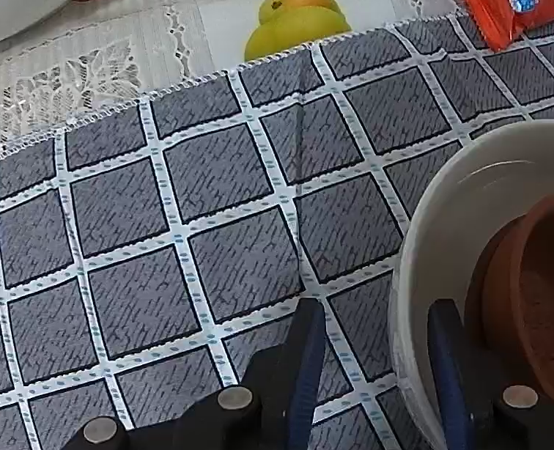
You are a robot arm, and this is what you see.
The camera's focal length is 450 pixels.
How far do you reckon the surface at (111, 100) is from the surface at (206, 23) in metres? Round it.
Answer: 0.06
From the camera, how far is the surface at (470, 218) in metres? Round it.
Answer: 0.12
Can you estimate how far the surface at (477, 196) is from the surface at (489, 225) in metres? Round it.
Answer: 0.01
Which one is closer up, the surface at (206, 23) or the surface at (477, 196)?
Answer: surface at (477, 196)
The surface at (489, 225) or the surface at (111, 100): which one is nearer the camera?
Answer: surface at (489, 225)
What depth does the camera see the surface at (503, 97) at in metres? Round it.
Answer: 0.19
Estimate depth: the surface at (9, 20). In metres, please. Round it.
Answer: 0.18
